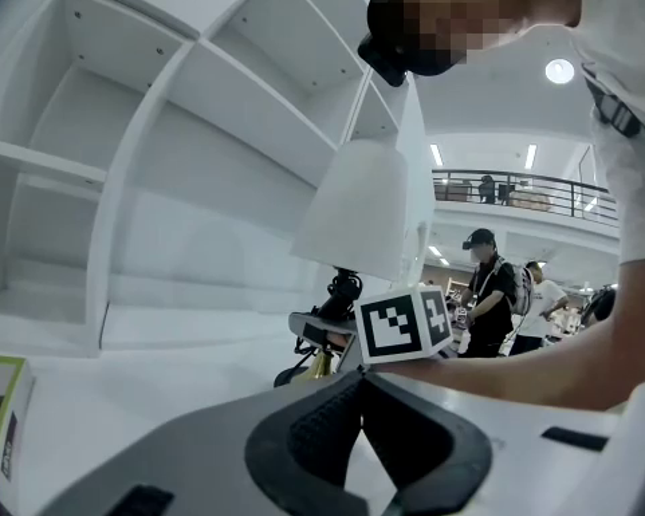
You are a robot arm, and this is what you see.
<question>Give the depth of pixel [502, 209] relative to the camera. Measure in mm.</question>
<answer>That's 3121 mm.</answer>
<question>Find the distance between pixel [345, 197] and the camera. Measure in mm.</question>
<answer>230 mm.</answer>
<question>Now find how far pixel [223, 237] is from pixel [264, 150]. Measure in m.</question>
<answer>They're about 0.303 m apart.</answer>
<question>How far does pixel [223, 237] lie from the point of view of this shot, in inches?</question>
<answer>I'd estimate 23.9 in.</answer>
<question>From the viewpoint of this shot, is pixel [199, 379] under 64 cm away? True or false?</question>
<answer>True</answer>
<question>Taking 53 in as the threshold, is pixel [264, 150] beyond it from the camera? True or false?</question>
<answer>False</answer>
